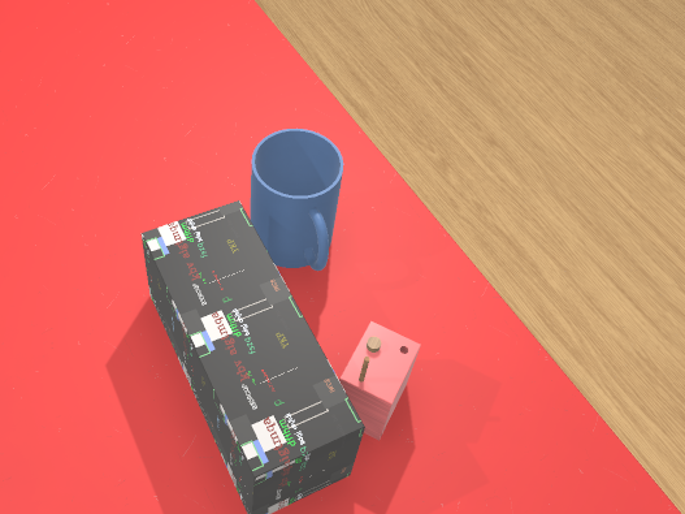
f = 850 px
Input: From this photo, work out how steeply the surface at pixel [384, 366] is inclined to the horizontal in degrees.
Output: 0 deg
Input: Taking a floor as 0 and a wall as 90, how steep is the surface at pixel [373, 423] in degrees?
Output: 90 deg
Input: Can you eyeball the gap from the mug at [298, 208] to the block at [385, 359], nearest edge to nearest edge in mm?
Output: 81 mm
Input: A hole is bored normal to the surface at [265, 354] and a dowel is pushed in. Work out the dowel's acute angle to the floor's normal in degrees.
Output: 0 deg
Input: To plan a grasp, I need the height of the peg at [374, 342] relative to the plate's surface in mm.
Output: 6 mm
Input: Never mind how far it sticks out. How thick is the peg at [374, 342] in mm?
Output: 12 mm
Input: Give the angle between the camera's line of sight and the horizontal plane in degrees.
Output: 55 deg
